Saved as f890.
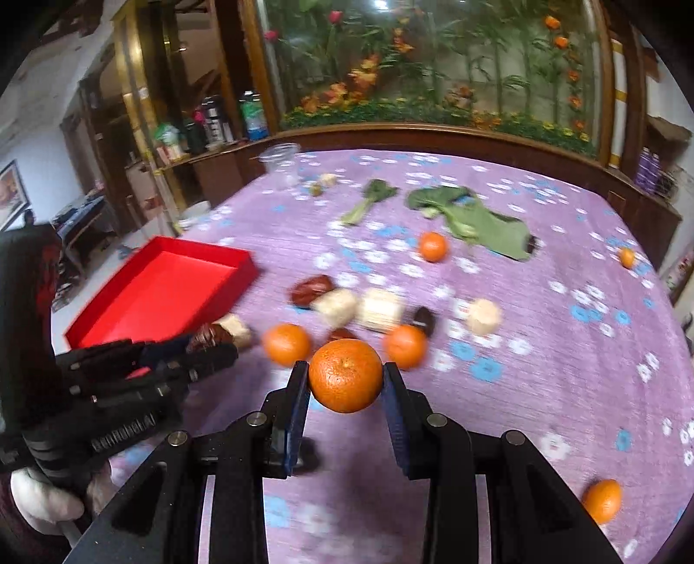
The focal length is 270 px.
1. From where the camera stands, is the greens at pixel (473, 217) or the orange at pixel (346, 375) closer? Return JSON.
{"estimate": "orange"}
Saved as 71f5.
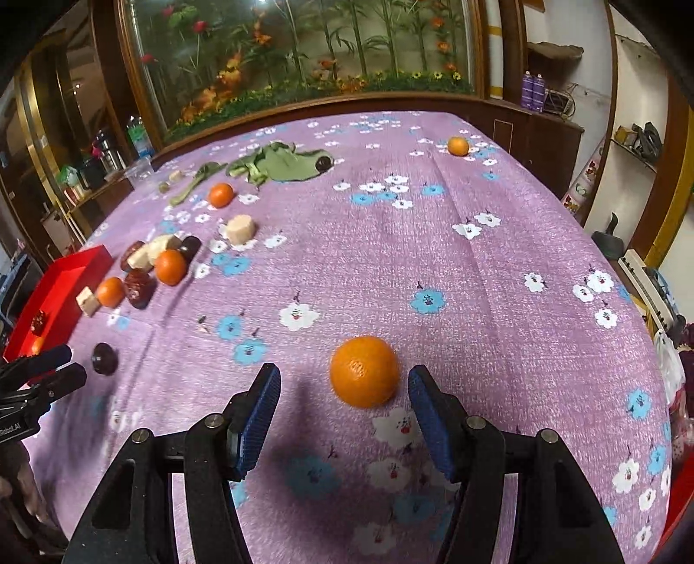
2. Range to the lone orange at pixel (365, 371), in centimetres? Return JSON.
{"estimate_cm": 11.3}
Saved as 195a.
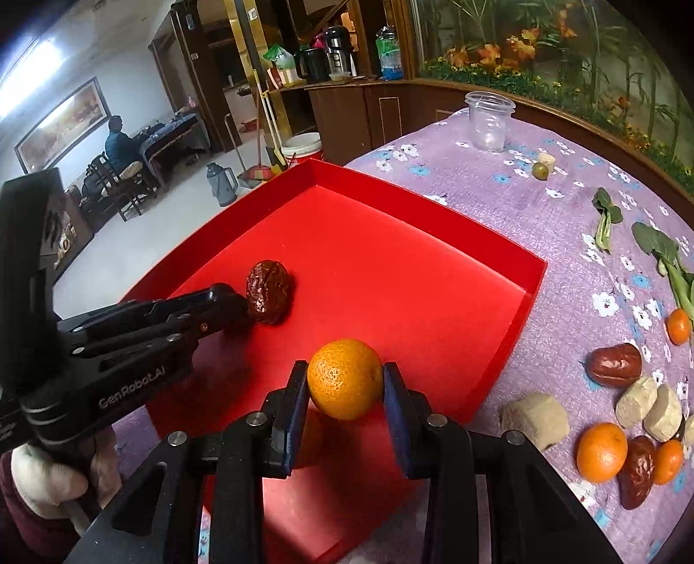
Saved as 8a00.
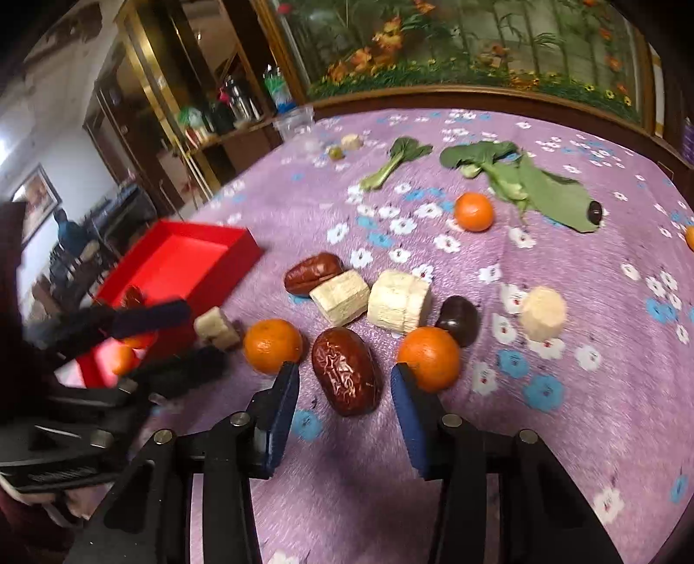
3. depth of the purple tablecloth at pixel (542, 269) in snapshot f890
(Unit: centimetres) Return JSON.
{"estimate_cm": 25.2}
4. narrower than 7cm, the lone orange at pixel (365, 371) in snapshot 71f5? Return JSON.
{"estimate": true}
